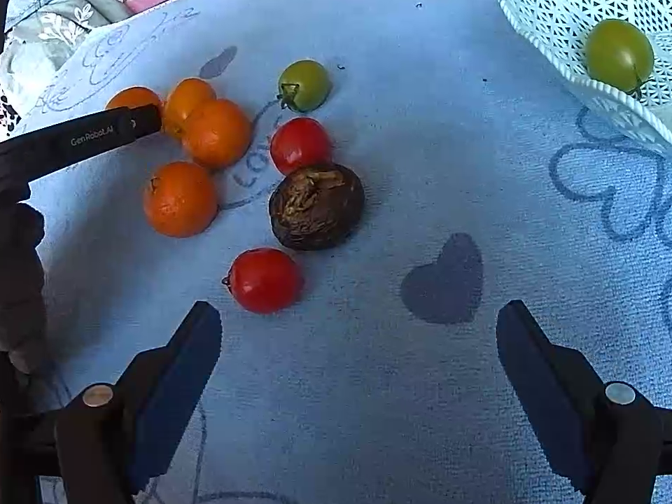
Does moving the red cherry tomato @ column 264, row 278 rightward, as the camera sees it, eat into the gap between it and the green tomato @ column 618, row 51?
[a] yes
[b] no
[a]
Taking horizontal pixel position as a number rising toward the right, does the green tomato @ column 618, row 51 score lower than the dark brown fruit @ column 318, row 202?
[a] yes
[b] no
[b]
If the picture loses rows of pixels from its top, does the red cherry tomato @ column 264, row 278 outlast the dark brown fruit @ column 318, row 202?
[a] no
[b] yes
[b]
